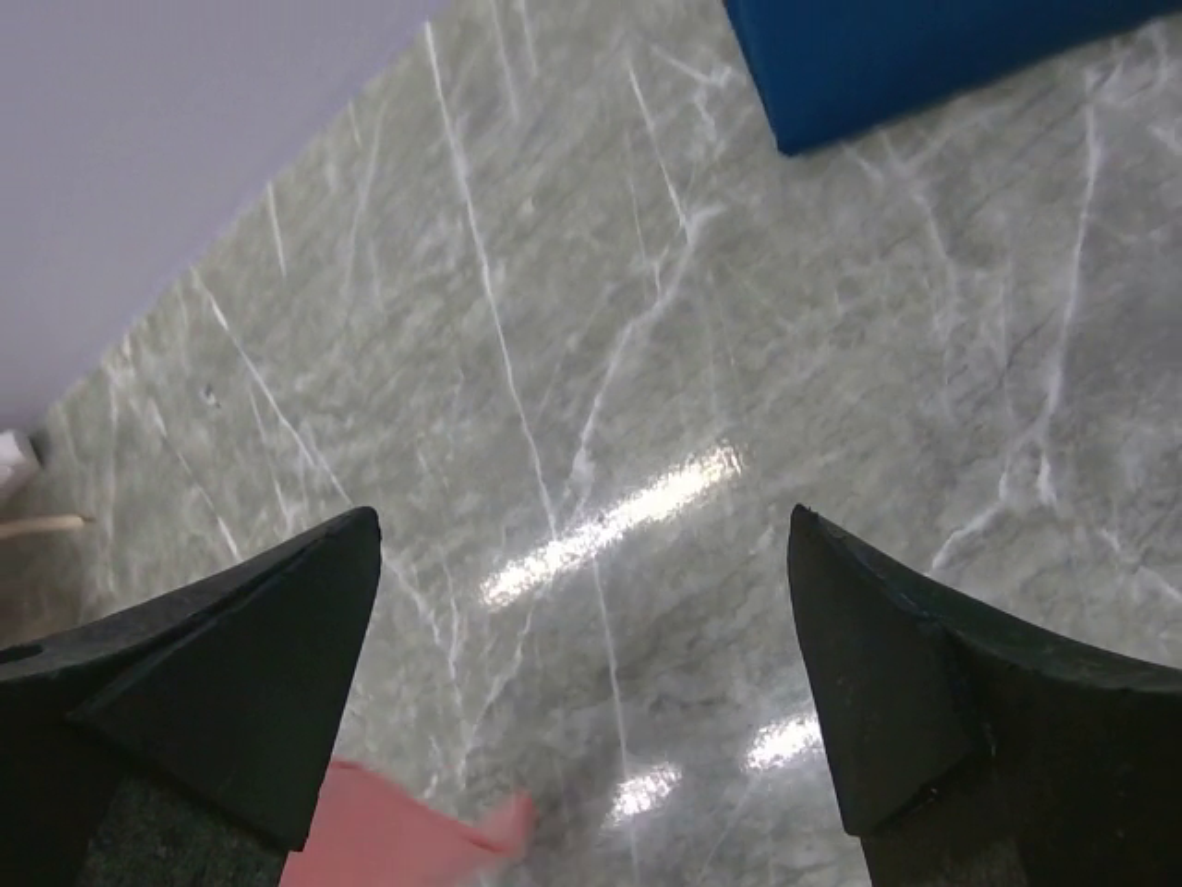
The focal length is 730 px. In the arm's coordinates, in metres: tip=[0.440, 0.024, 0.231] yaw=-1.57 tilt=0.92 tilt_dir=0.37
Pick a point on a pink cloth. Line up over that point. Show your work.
Pink cloth: pixel (375, 839)
Where the gripper would land: (794, 464)
Error right in the picture ~ -0.255 m
Error up in the picture ~ -0.246 m
Picture right, in the arm's axes = (cos(yaw), sin(yaw)) = (cos(-1.57), sin(-1.57)) = (0.001, -1.000)
Picture up, in the arm's axes = (-sin(yaw), cos(yaw)) = (1.000, 0.001)
Move = error right * picture right + error up * picture up = -0.255 * (0.001, -1.000) + (-0.246) * (1.000, 0.001) = (-0.246, 0.255) m
New position = tip + move = (0.440, 0.024) + (-0.246, 0.255) = (0.194, 0.279) m
Length of the move = sqrt((-0.246)**2 + 0.255**2) = 0.354 m
Lined up to begin with (within 0.02 m)? 0.354 >= 0.02, so no
